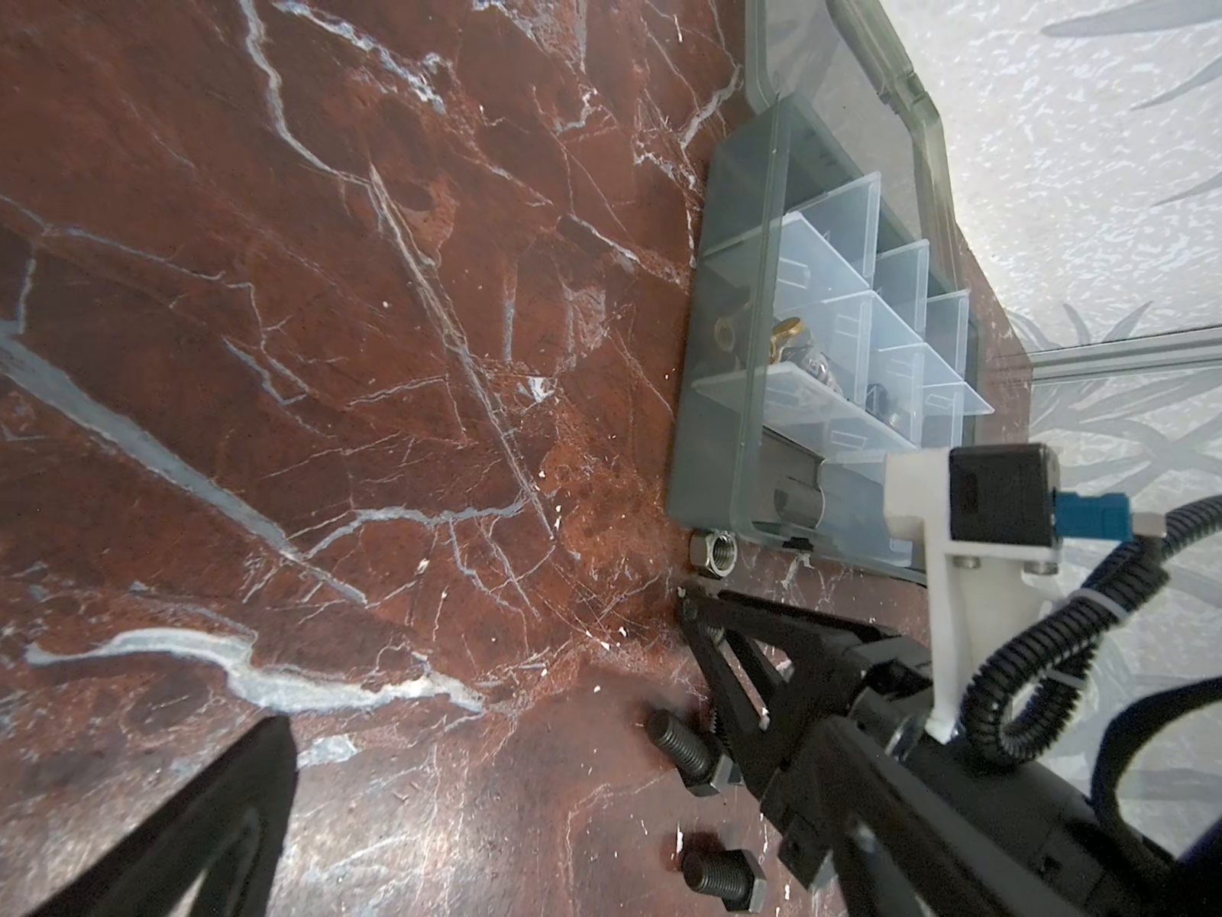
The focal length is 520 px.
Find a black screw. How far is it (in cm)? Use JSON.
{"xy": [677, 740], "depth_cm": 23.3}
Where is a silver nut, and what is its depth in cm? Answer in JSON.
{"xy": [712, 545], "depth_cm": 26.0}
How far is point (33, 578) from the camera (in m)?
0.12
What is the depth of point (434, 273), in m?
0.18
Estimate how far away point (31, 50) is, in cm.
12.4
